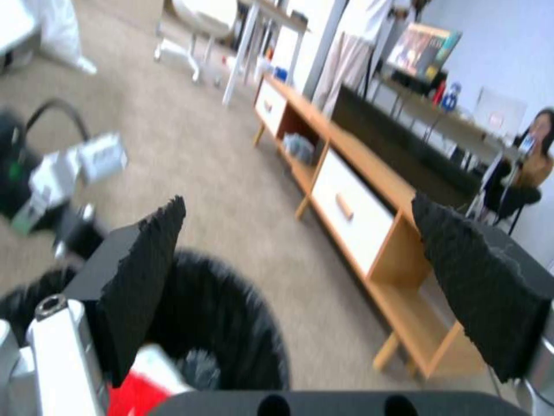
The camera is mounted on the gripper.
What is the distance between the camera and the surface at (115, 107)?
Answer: Somewhere near 143.6 cm.
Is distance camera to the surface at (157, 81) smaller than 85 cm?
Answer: no
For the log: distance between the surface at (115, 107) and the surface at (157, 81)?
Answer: Looks like 72.9 cm.
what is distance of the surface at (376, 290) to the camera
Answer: Close to 98.1 cm.
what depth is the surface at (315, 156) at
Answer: 178.3 cm.
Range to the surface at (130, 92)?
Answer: That's 167.9 cm.
